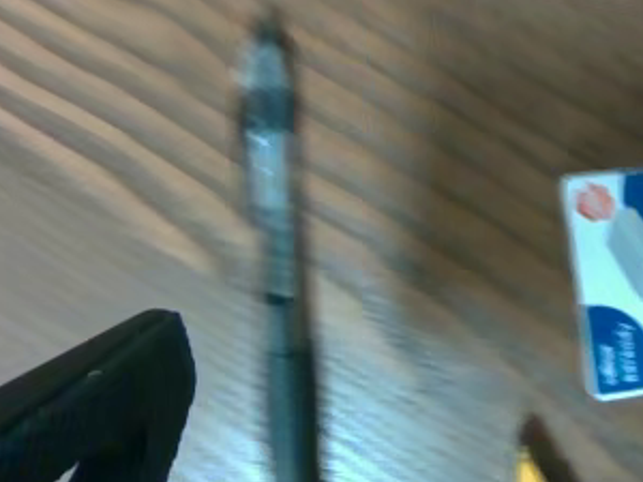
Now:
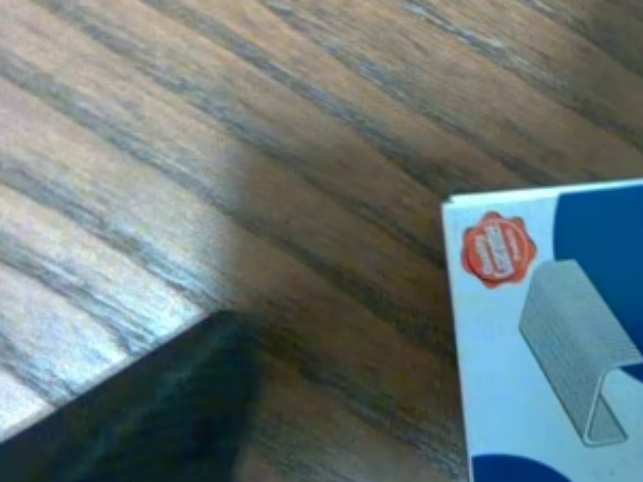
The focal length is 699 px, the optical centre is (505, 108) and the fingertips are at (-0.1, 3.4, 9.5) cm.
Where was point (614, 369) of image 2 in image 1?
out of view
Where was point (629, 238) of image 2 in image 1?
out of view
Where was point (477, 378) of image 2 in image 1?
[586, 267]
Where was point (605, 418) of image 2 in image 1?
out of view
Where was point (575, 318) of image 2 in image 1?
[634, 236]
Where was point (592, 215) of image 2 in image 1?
[642, 185]
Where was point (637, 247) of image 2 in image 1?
out of view
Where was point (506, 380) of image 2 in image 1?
[601, 268]
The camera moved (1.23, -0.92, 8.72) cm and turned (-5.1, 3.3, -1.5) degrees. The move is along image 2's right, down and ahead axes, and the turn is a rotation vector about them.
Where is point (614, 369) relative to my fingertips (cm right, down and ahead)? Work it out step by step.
In image 1: out of view, so can't triangulate
Depth: about 8.6 cm
Right of the camera = (x - centre x) * depth / focal length = (614 - 505) * 8.6 / 699 = 1.3 cm
Down from the camera = (y - centre y) * depth / focal length = (369 - 108) * 8.6 / 699 = 3.2 cm
Offset = (right, down, depth) - fingertips = (1.3, 3.2, 8.6) - (-0.1, 3.4, 9.5) = (1.4, -0.2, -0.9) cm
Between the fingers? yes
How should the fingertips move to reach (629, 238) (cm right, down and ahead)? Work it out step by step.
In image 1: out of view, so can't triangulate
Depth: about 8.8 cm
Right of the camera = (x - centre x) * depth / focal length = (629 - 505) * 8.8 / 699 = 1.6 cm
Down from the camera = (y - centre y) * depth / focal length = (238 - 108) * 8.8 / 699 = 1.6 cm
Offset = (right, down, depth) - fingertips = (1.6, 1.6, 8.8) - (-0.1, 3.4, 9.5) = (1.7, -1.8, -0.7) cm
Between the fingers? no
